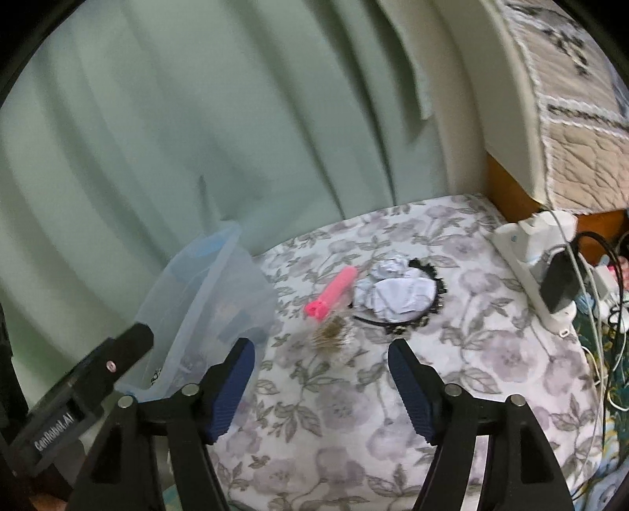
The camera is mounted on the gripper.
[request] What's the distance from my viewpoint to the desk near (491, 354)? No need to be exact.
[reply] The desk near (491, 354) sits about 22 cm away.
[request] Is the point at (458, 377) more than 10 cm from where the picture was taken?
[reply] yes
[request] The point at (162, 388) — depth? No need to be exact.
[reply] That's 18 cm.
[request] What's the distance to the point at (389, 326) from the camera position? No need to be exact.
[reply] It's 31 cm away.
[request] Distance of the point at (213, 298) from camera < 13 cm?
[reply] no
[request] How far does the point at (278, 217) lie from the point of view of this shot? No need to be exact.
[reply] 54 cm.
